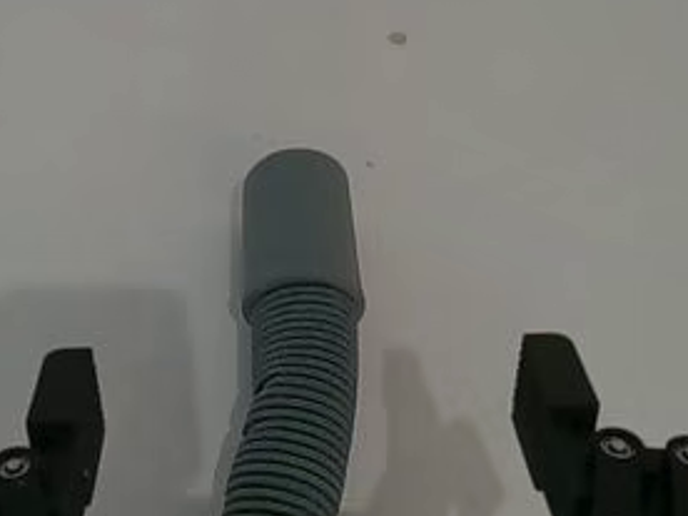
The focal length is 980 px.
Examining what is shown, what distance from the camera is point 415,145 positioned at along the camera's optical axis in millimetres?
275

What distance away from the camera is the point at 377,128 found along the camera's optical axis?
0.905 feet

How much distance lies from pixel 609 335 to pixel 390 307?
0.187 feet

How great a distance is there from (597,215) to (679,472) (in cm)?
13.5

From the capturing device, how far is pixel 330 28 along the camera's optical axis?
289 millimetres

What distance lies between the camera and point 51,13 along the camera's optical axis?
276mm

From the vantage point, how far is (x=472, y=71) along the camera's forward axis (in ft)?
0.962

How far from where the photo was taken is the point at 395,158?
0.272 m

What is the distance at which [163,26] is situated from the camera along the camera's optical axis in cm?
27.8

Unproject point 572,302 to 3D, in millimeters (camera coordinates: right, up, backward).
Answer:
(58, -12, -258)

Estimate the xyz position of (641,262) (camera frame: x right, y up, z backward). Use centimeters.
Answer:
(7.9, -0.1, -26.9)

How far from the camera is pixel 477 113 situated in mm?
285

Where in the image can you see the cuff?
(292, 233)

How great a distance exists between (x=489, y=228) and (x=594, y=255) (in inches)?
1.14
